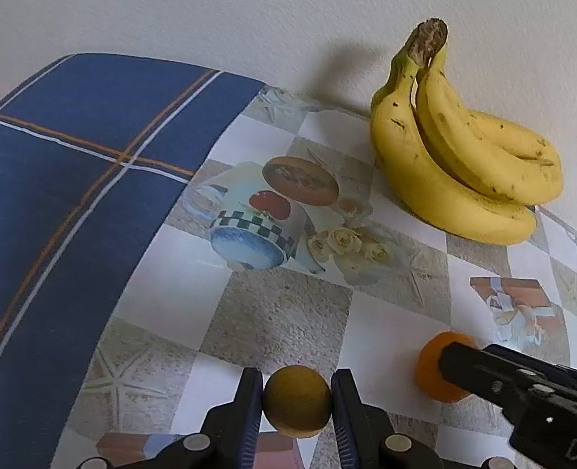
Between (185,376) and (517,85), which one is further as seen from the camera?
(517,85)

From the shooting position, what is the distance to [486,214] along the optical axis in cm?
22.1

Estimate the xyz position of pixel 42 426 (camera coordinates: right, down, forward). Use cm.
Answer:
(-11.7, 8.4, 11.0)

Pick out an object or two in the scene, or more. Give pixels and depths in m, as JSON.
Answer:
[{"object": "small yellow-brown fruit", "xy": [297, 401], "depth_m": 0.099}]

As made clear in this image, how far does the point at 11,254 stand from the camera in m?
0.157

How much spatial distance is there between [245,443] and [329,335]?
0.103 m

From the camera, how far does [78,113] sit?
0.242m

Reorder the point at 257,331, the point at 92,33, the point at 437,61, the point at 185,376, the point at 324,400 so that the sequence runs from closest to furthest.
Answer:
the point at 324,400 < the point at 185,376 < the point at 257,331 < the point at 437,61 < the point at 92,33

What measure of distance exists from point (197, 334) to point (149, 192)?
99 mm

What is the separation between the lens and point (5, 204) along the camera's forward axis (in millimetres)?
176

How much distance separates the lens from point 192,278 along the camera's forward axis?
17.3 centimetres

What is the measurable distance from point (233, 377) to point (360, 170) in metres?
0.178

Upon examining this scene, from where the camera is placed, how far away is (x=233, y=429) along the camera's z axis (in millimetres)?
73

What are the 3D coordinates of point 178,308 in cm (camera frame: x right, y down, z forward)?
(-5.5, 3.6, 16.1)

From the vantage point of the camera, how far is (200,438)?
0.225 ft

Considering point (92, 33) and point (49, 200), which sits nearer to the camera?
point (49, 200)

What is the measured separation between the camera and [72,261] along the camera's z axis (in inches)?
6.46

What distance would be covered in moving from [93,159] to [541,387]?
27.4cm
